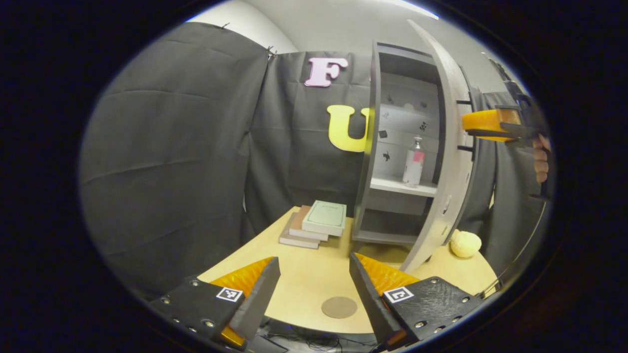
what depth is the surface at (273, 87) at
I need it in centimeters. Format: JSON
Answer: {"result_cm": 94.8}
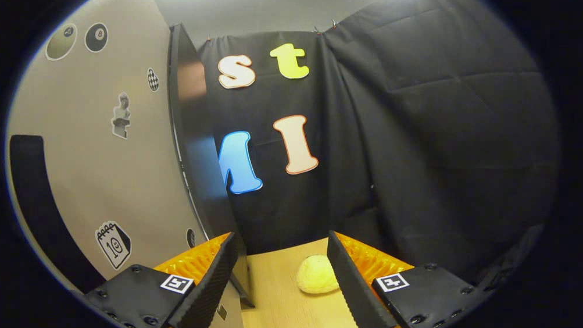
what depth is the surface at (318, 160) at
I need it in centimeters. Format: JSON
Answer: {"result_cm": 95.9}
